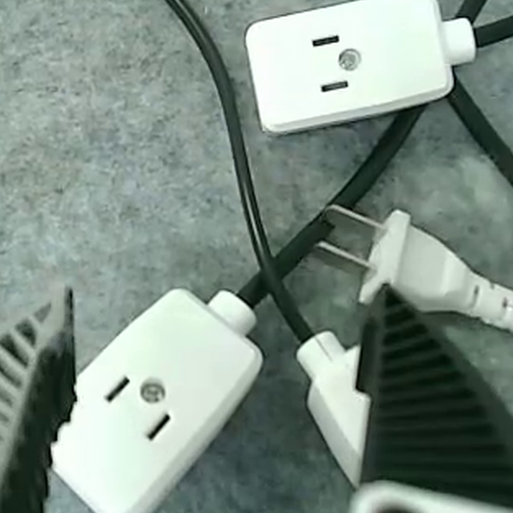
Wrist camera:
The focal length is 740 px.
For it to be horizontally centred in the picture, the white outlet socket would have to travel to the right.
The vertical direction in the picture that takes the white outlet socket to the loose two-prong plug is up.
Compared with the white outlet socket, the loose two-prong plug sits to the right in the photo.
